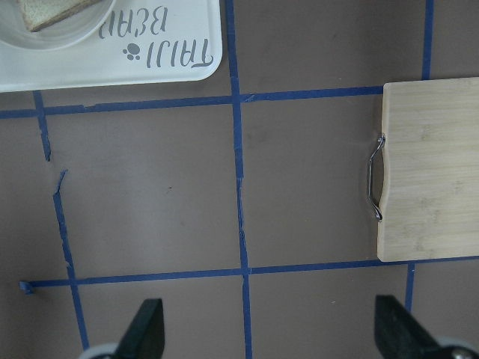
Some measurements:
how much do we translate the arm in the plane perpendicular to the gripper's axis to target the bread
Reply in plain English.

Shift 23.7 cm left and 21.6 cm up.

Is the plate seen at (67, 33) beyond where the jaws end up after a 49 cm advance along their pointing direction?

No.

Gripper needs to go left or right to reach the plate seen at (67, 33)? Reply in plain English.

For the plate seen at (67, 33), it's left.

Tell me how far into the scene the bread sits, measured from the camera. Reply in plain English.

That's 38.7 cm.

